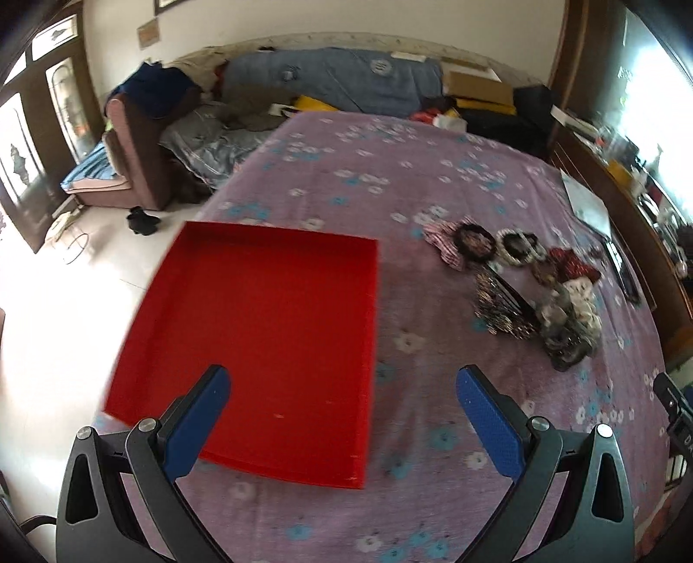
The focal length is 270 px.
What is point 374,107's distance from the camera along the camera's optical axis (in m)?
1.26

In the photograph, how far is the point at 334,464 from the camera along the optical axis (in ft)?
0.60

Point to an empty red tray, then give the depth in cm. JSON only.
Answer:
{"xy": [269, 329], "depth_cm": 24.4}

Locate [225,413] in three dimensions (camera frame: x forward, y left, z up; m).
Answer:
(0.197, 0.104, -0.108)

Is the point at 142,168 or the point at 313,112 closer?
the point at 313,112

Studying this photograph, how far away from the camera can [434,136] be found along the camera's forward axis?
52.8 centimetres

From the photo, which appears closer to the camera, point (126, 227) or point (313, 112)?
point (313, 112)

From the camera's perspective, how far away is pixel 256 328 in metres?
0.24

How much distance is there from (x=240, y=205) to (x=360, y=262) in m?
0.20

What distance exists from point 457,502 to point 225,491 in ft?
0.65

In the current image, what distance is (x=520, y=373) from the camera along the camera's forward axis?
0.23 metres

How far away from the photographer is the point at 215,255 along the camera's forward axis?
287mm

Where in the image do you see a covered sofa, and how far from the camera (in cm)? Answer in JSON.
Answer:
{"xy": [329, 82], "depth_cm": 121.8}

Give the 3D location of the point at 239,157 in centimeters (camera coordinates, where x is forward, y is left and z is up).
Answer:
(114.8, 53.2, 66.4)

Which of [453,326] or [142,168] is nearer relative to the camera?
[453,326]

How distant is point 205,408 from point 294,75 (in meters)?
1.78

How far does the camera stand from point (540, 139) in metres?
0.95

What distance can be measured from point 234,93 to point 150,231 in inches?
42.14

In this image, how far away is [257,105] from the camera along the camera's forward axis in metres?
1.29
